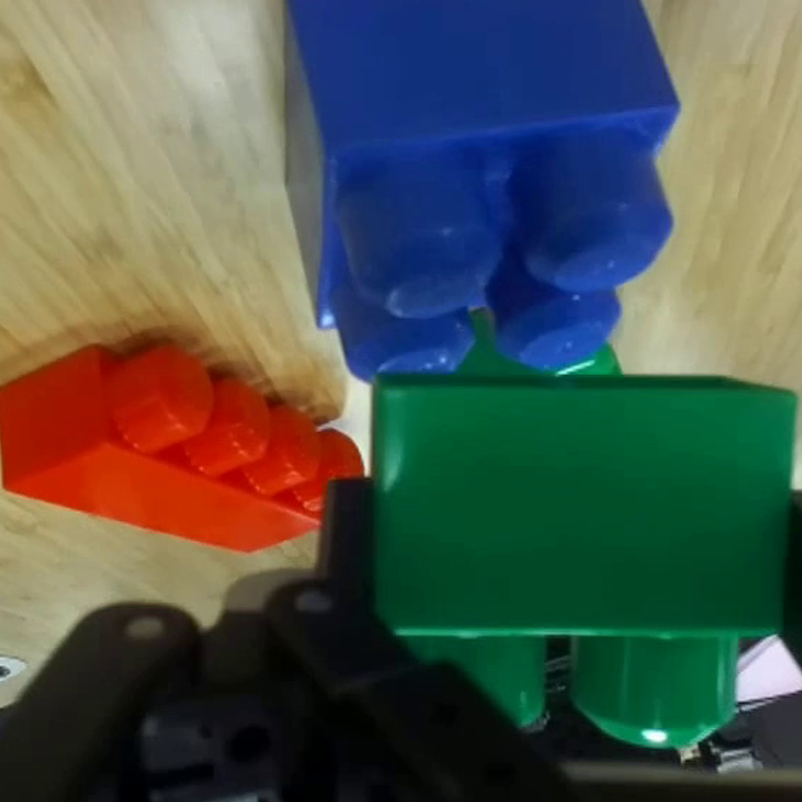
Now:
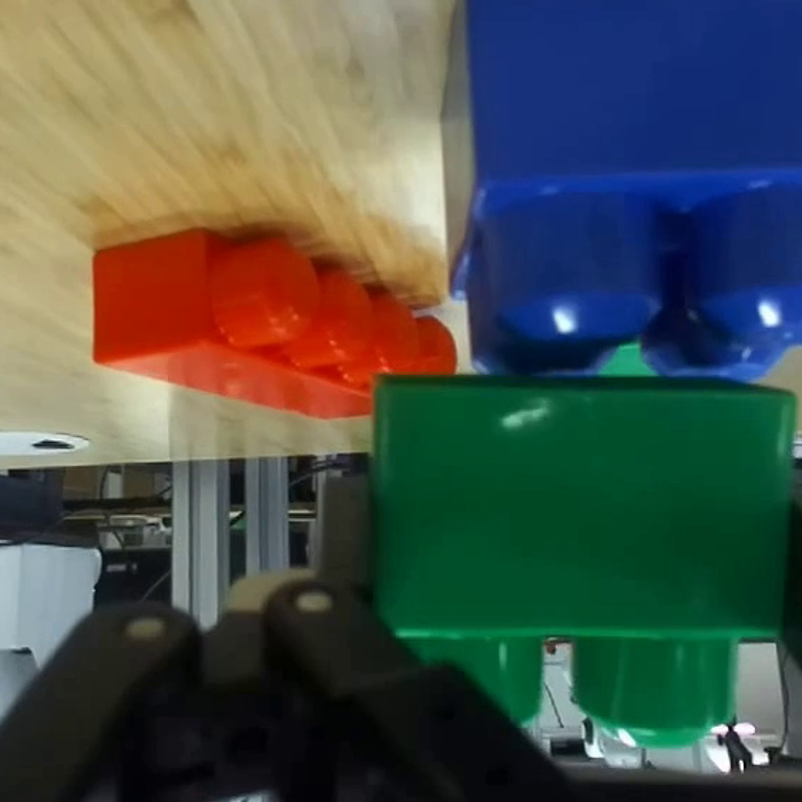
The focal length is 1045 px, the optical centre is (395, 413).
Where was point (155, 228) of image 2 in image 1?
[51, 351]
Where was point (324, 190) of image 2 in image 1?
[199, 281]
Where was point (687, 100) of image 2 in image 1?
[470, 79]
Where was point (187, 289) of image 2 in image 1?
[85, 401]
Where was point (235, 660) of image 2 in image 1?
on the gripper
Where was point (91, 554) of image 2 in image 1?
out of view
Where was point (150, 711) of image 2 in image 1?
on the gripper
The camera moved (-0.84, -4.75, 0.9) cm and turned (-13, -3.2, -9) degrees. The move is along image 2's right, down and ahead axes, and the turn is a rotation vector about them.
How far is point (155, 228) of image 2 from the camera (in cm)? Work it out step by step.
Match in image 1: (51, 351)
Lens distortion: small
Corrected for the turn = (51, 351) rotated by (13, 3.2, 9) degrees = (134, 58)
Parallax in y = 58 - 228 = -170 px
Pixels from centre = 58 - 413 = -355 px
Depth = (focal length · move down - pixels from centre · move ahead) / parallax = (1045 · (-4.75) - (-355) · 0.9) / (-170) = (-4963.75 - (-319.5)) / (-170) = -4644.25 / (-170) = 27.3 cm
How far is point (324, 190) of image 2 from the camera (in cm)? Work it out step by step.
Match in image 1: (199, 281)
Lens distortion: small
Corrected for the turn = (199, 281) rotated by (13, 3.2, 9) degrees = (292, 5)
Parallax in y = 5 - 190 = -185 px
Pixels from centre = 5 - 413 = -408 px
Depth = (focal length · move down - pixels from centre · move ahead) / parallax = (1045 · (-4.75) - (-408) · 0.9) / (-185) = (-4963.75 - (-367.2)) / (-185) = -4596.55 / (-185) = 24.8 cm
